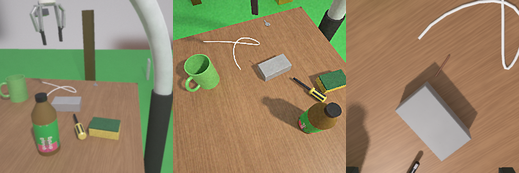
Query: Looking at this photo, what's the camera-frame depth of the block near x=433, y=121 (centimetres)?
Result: about 31.9 cm
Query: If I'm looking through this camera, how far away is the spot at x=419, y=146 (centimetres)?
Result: about 36.7 cm
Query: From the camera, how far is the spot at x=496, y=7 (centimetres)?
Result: about 31.4 cm
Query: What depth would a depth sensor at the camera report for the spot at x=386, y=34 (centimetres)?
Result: about 33.2 cm
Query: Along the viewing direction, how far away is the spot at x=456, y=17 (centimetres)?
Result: about 32.0 cm
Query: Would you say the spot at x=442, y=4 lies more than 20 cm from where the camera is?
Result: yes
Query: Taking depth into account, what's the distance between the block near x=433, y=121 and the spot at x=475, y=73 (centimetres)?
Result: about 10.0 cm
